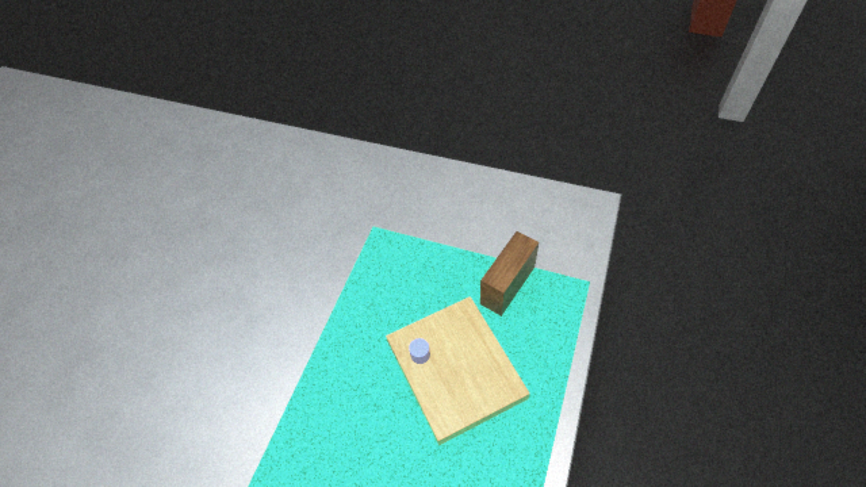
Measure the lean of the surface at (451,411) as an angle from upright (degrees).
90 deg

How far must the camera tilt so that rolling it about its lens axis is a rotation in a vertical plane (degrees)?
56 deg

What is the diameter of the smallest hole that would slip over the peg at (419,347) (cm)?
2.5 cm

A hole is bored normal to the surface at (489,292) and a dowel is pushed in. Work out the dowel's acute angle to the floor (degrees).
1 deg

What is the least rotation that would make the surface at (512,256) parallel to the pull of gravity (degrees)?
90 deg

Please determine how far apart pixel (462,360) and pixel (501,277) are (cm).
11.5 cm

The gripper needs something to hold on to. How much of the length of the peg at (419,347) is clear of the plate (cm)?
2.2 cm

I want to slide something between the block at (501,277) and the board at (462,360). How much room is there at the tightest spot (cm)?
1.1 cm

